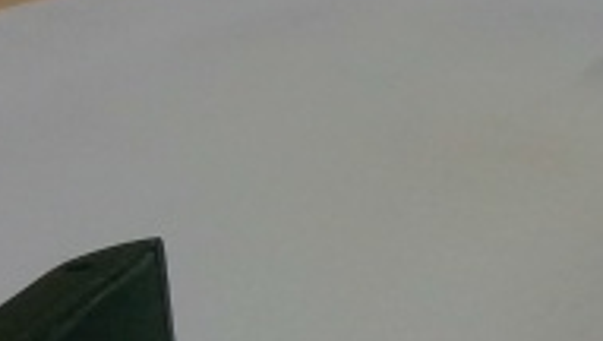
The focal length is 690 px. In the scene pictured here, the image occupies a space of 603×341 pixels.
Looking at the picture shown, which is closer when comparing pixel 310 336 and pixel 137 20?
pixel 310 336

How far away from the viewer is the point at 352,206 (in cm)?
27.5

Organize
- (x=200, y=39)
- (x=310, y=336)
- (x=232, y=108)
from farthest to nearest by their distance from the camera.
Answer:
(x=200, y=39) > (x=232, y=108) > (x=310, y=336)

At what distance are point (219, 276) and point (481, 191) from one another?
111mm

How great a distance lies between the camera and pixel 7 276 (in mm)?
254

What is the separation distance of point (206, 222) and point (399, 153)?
91 millimetres

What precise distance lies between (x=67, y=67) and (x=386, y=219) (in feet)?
0.705

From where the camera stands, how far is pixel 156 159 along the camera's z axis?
314mm

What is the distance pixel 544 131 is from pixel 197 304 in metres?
0.183

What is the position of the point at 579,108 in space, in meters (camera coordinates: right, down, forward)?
(0.141, -0.032, 0.334)

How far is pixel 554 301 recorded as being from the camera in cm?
21.9

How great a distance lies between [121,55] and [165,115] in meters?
0.079

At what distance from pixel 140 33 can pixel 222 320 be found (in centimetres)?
25.5

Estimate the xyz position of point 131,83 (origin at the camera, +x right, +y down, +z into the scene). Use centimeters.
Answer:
(-8.4, -4.3, 38.0)

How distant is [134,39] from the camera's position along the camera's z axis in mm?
431

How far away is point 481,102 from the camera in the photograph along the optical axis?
0.346 m

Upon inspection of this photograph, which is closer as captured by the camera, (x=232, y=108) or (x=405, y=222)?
(x=405, y=222)

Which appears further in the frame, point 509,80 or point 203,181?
point 509,80

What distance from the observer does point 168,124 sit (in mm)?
341

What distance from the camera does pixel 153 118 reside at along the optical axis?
1.140 ft

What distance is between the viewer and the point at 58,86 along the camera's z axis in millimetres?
380

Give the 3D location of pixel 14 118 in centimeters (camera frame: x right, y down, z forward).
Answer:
(-12.9, -2.2, 35.3)

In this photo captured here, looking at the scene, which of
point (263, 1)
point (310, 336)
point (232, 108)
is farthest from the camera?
point (263, 1)
